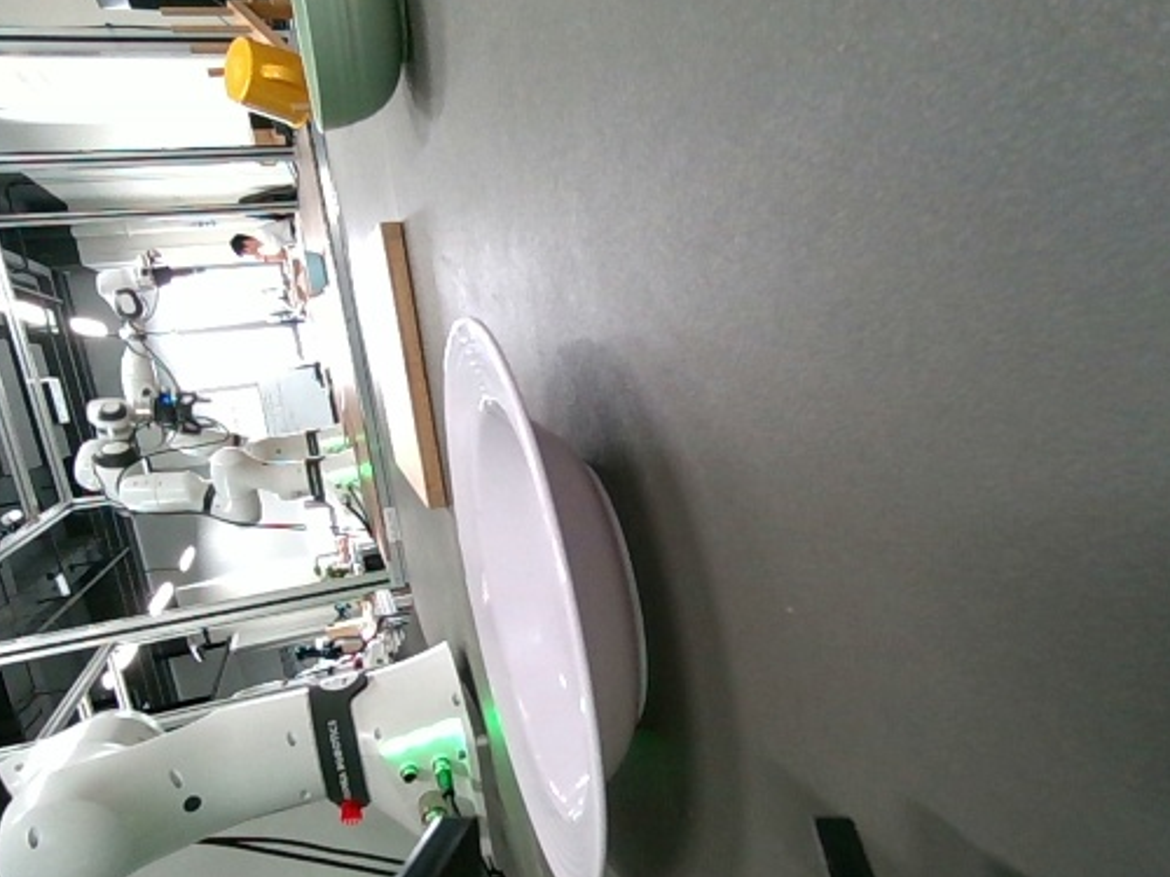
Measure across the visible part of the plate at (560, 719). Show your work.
Actual size ≈ 14.5 cm
Edges: (507, 364), (605, 857)
Size in the image = √((605 - 507)² + (857 - 364)²) = 503 px
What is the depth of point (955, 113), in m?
0.124
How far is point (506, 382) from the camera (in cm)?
25.8
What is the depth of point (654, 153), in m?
0.222
